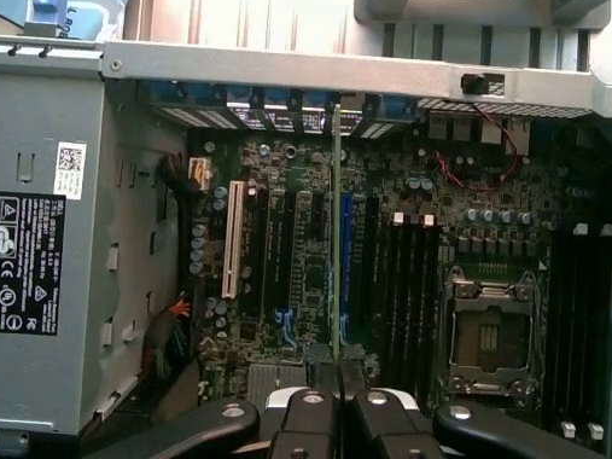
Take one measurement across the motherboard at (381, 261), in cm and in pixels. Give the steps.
True span ≈ 27.6 cm
Opposite edges: (188, 255), (552, 267)
Span in the image = sqrt((552 - 188)^2 + (267 - 255)^2) = 364 px
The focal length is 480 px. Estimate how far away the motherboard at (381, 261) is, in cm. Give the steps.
Distance from the camera = focal length * true span / span in the image = 480 * 27.6 / 364 = 36.4 cm
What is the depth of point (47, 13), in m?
0.224
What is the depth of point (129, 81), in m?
0.245
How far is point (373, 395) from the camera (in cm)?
10.0
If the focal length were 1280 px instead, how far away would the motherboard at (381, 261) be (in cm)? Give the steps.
Distance from the camera = focal length * true span / span in the image = 1280 * 27.6 / 364 = 97.1 cm
